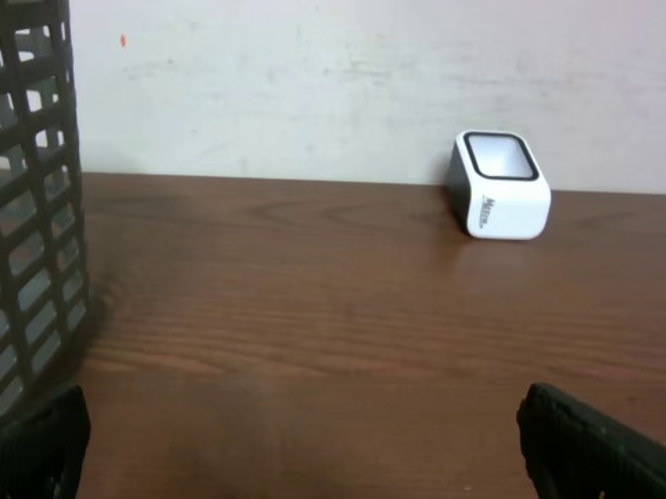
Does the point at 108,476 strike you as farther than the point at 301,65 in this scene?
No

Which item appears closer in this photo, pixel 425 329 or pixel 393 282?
pixel 425 329

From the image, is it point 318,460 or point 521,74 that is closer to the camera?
point 318,460

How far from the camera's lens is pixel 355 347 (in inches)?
13.90

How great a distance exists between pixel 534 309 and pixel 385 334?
0.146 meters

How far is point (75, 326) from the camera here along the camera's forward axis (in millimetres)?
281

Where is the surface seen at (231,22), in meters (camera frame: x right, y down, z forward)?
(-0.120, -0.265, 0.517)

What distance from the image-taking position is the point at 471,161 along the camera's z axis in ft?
1.685

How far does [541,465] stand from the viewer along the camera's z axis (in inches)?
3.41

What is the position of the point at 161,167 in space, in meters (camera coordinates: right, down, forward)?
(-0.234, -0.112, 0.598)

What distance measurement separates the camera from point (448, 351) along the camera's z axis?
0.360 meters

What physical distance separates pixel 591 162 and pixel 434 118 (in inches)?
9.22

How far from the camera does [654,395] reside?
33.9 cm

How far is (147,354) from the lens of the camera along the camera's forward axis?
0.326m

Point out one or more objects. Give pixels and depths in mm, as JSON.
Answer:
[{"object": "white barcode scanner", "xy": [501, 187], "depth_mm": 490}]

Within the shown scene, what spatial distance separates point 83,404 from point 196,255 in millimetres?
361

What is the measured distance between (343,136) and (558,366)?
374 mm

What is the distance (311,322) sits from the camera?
374mm
